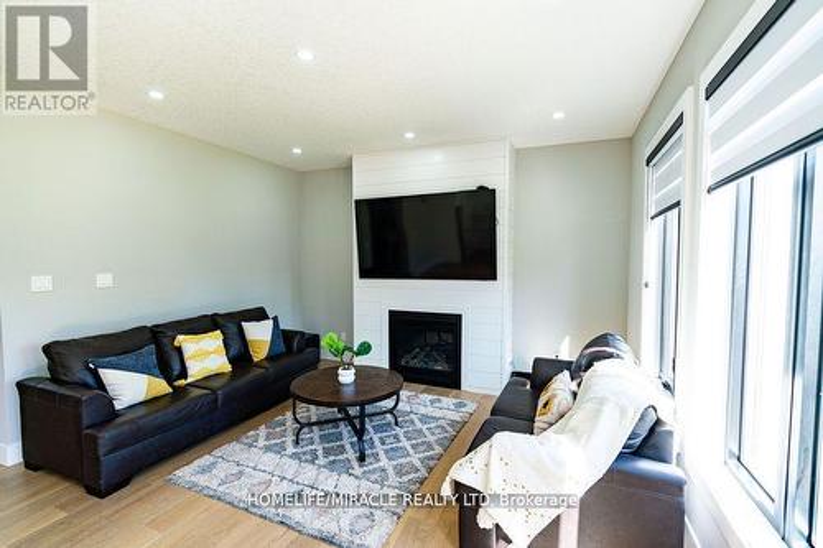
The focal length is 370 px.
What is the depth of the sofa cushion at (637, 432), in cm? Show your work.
Edge pixels: (654, 406), (627, 453)
Physical size ≈ 24.7 cm
Apparent size = sqrt((654 - 627)^2 + (453 - 406)^2) = 54 px
Distance from the camera = focal length * physical size / apparent size = 370 * 24.7 / 54 = 169.2 cm
